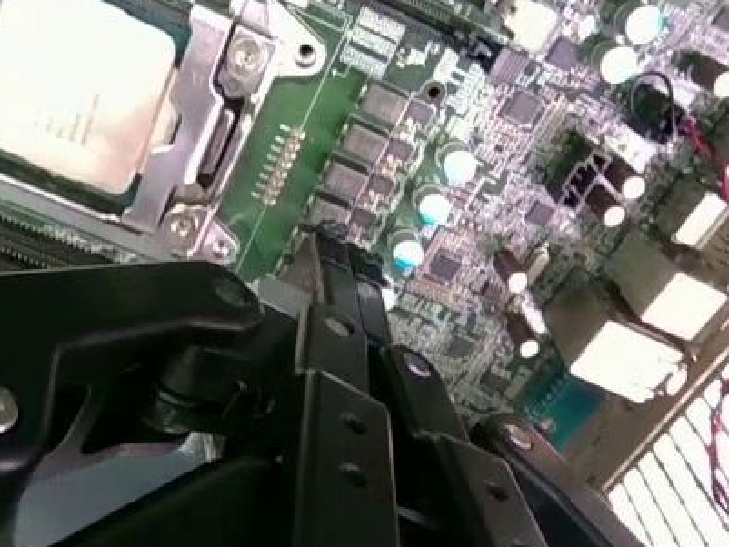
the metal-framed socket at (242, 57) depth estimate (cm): 16.9
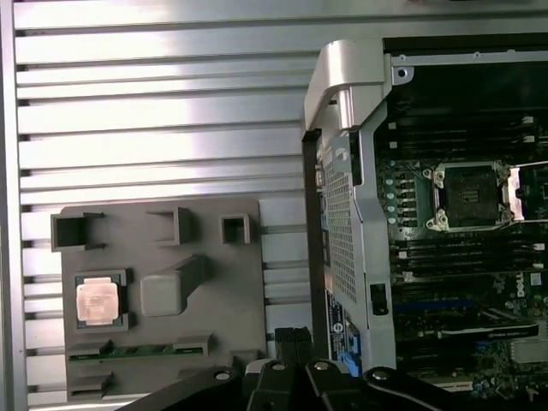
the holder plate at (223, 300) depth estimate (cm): 37.3
